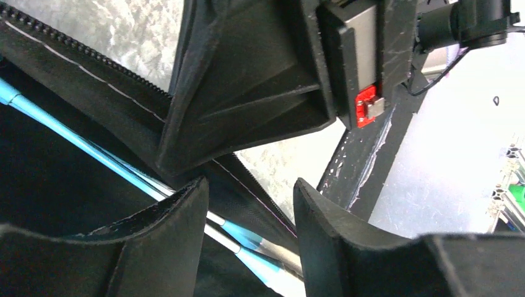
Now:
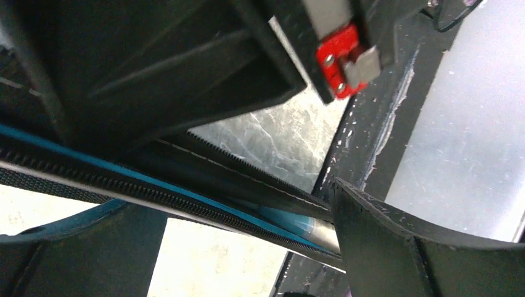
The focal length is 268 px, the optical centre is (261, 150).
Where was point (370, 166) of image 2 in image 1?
[354, 196]
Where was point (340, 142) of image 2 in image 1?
[332, 170]
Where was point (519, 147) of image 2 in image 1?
[469, 204]
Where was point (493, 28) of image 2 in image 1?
[446, 103]
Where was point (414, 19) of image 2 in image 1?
[392, 84]
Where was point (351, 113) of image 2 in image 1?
[342, 148]
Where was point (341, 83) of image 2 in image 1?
moved
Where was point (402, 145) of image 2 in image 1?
[380, 183]
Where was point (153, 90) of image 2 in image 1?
moved
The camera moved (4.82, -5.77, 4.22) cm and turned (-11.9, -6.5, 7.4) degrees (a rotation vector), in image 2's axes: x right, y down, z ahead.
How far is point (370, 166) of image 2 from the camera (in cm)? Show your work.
Same point in image 1: (354, 196)
Lens distortion: small
Without the rotation = (354, 196) rotated by (11.9, 6.5, -7.4) degrees = (390, 126)
Shift in y = 126 - 166 = -40 px
Pixels from centre = 126 - 150 = -24 px
Depth = (focal length * move down - pixels from centre * move ahead) / shift = (268 * (-5.77) - (-24) * 4.22) / (-40) = (-1546.36 - (-101.28)) / (-40) = -1445.08 / (-40) = 36.1 cm
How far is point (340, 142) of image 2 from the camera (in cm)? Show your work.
Same point in image 1: (332, 170)
Lens distortion: small
Without the rotation = (332, 170) rotated by (11.9, 6.5, -7.4) degrees = (365, 102)
Shift in y = 102 - 142 = -40 px
Pixels from centre = 102 - 150 = -48 px
Depth = (focal length * move down - pixels from centre * move ahead) / shift = (268 * (-5.77) - (-48) * 4.22) / (-40) = (-1546.36 - (-202.56)) / (-40) = -1343.8 / (-40) = 33.6 cm
